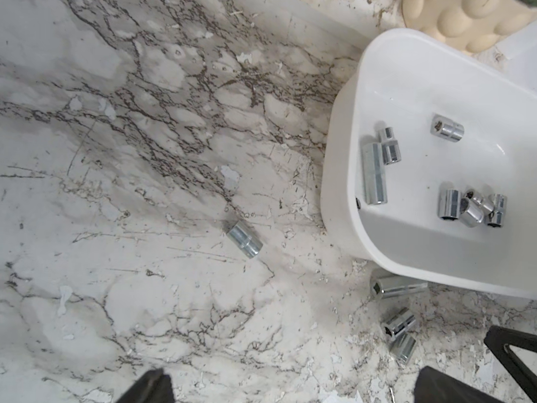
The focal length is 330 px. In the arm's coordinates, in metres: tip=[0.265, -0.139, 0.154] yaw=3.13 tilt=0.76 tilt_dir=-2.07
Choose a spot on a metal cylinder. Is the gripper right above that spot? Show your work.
Metal cylinder: pixel (450, 198)
Where the gripper would land: (204, 316)
Offset right in the image ~ 0.214 m
Offset up in the image ~ 0.087 m
Image right, in the arm's axes = (cos(yaw), sin(yaw)) = (cos(3.13), sin(3.13)) = (-1.000, 0.012)
Image up, in the arm's axes = (-sin(yaw), cos(yaw)) = (-0.012, -1.000)
Move = offset right * image right + offset up * image up = 0.214 * (-1.000, 0.012) + 0.087 * (-0.012, -1.000) = (-0.215, -0.084) m
New position = tip + move = (0.265, -0.139) + (-0.215, -0.084) = (0.050, -0.223) m
Distance to move = sqrt((-0.215)**2 + (-0.084)**2) = 0.231 m
Lined up (within 0.02 m)? 0.231 >= 0.02, so no
